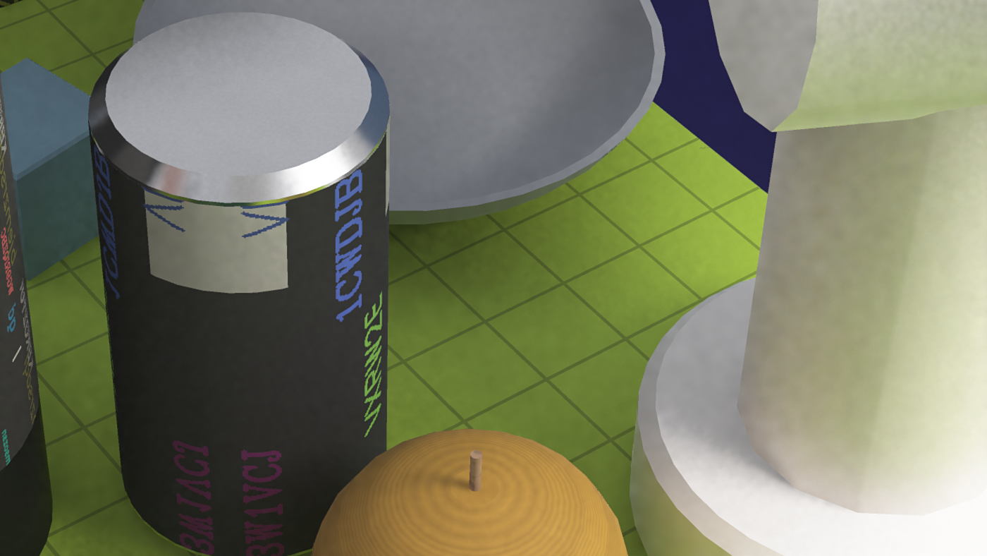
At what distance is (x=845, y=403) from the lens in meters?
0.552

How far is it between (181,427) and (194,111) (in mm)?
78

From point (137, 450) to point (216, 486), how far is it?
0.075 ft

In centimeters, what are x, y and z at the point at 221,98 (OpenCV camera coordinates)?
(-5.9, -3.9, 53.7)

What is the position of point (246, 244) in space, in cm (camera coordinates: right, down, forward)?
(-5.3, -0.7, 52.6)

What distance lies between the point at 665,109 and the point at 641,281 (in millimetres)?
1313

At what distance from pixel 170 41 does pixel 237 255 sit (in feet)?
0.185

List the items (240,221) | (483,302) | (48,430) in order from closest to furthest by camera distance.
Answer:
1. (240,221)
2. (48,430)
3. (483,302)

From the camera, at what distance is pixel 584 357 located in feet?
2.156

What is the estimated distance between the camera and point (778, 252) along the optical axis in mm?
547

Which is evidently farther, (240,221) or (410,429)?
(410,429)

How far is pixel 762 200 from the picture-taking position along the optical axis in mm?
707

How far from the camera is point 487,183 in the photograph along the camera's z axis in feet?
2.303

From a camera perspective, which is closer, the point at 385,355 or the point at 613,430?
the point at 385,355

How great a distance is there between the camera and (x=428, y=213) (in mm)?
654

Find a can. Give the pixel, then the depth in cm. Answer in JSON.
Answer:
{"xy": [243, 275], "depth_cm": 53.2}

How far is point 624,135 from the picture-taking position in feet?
2.225

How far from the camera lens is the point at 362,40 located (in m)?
0.750
